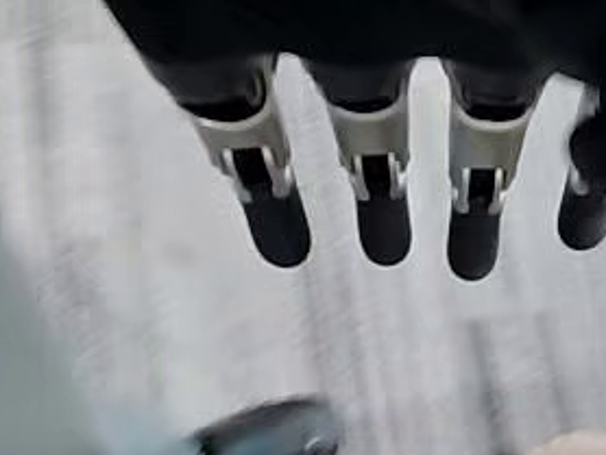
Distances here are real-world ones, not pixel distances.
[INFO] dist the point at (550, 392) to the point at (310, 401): 0.245 meters
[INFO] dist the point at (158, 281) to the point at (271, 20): 0.547 meters
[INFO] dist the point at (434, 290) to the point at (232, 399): 0.216 meters
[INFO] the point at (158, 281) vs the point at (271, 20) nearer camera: The point at (271, 20)
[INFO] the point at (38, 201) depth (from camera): 0.650 meters
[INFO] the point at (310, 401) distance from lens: 0.511 meters
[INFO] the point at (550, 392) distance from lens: 0.590 meters
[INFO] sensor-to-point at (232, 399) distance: 0.583 meters
